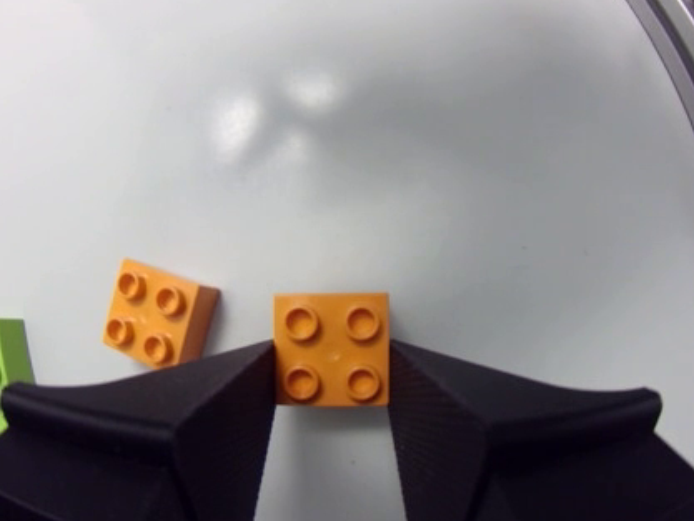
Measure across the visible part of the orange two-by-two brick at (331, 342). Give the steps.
Actual span ≈ 3.2 cm
Edges: (331, 293), (331, 406)
Span in the image = 406 - 293 = 113 px
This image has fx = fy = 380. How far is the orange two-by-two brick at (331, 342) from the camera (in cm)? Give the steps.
Depth = focal length × actual span / span in the image = 380 × 3.2 / 113 = 10.8 cm
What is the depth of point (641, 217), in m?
0.12
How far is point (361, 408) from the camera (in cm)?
12.1
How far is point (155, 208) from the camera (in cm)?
13.7
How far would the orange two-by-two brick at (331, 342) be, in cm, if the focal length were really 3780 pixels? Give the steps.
Depth = focal length × actual span / span in the image = 3780 × 3.2 / 113 = 107.0 cm
